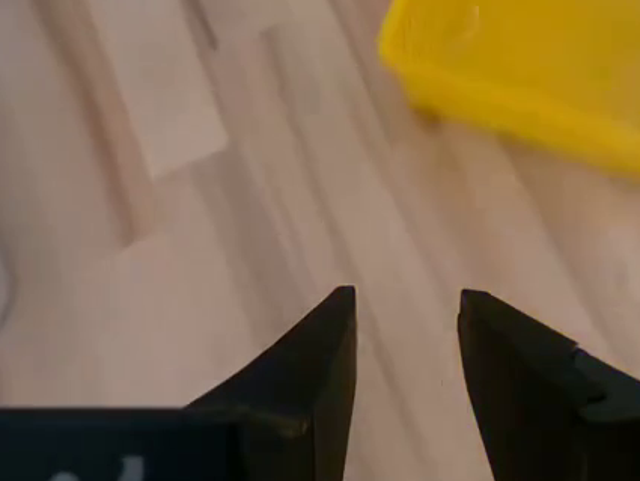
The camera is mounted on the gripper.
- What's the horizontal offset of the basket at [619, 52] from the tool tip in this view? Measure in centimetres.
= 11.3 right
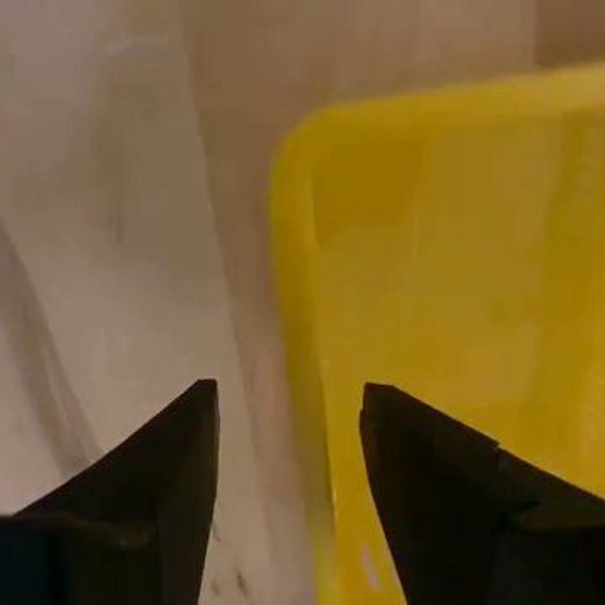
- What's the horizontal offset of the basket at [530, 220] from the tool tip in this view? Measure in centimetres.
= 5.9 right
